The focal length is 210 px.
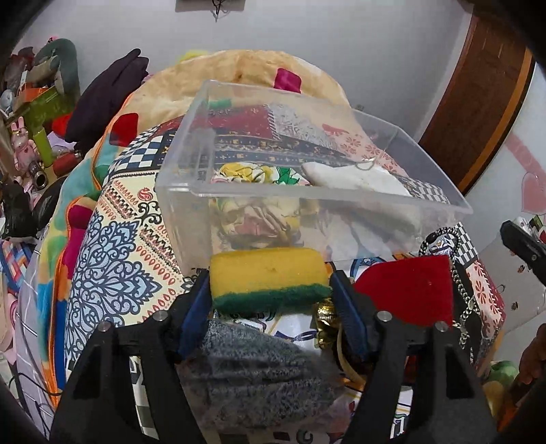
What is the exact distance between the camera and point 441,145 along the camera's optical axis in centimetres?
145.5

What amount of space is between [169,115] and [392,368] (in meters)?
0.537

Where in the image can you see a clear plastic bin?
(307,198)

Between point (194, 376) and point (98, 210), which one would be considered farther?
point (98, 210)

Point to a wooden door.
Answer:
(477, 92)

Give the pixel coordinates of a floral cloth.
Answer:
(252, 178)

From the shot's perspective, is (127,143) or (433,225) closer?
(433,225)

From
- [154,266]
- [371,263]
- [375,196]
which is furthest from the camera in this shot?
[371,263]

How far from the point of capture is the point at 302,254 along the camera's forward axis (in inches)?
4.40

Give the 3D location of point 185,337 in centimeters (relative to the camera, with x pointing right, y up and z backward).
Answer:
(-3.4, -4.5, -6.6)

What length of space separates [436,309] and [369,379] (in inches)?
2.60

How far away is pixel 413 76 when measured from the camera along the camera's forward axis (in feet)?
3.952

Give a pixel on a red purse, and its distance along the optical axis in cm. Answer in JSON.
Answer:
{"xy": [409, 290], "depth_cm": 9.3}

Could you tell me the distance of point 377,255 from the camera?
0.559 ft

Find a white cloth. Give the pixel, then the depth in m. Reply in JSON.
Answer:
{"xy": [355, 178], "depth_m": 0.175}

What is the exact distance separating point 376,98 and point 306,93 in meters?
1.329

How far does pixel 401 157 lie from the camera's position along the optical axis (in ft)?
0.775

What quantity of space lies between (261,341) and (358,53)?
1.730 m

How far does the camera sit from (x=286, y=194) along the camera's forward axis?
0.084 meters

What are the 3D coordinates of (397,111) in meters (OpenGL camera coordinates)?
(1.169, 1.026, -1.525)

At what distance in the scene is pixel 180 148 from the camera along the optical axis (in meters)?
0.084

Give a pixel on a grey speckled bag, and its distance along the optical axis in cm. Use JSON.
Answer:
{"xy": [252, 372], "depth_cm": 7.4}

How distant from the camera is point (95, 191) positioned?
0.284 metres
